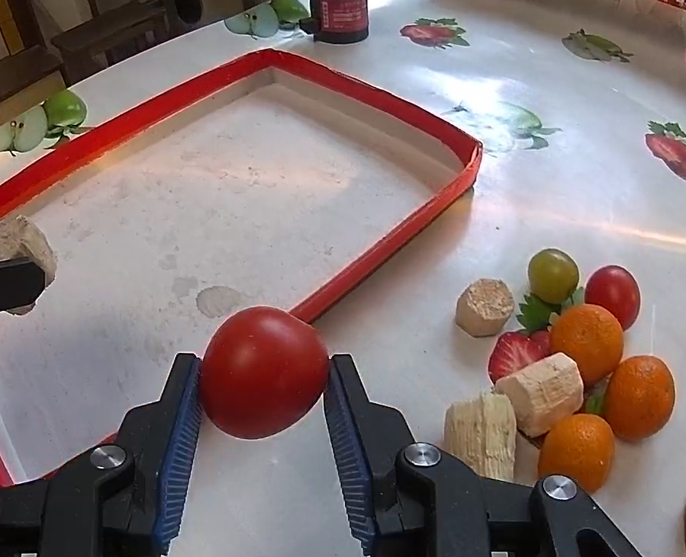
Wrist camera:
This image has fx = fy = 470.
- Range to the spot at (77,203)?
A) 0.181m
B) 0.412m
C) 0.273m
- C
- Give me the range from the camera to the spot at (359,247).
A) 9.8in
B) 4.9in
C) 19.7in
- A
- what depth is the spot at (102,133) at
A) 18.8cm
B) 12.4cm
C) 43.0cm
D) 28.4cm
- D
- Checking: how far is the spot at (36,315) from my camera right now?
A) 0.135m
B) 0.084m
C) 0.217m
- C
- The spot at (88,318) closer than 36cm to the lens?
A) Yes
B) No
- A
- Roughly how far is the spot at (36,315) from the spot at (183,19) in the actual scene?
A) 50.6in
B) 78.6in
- B
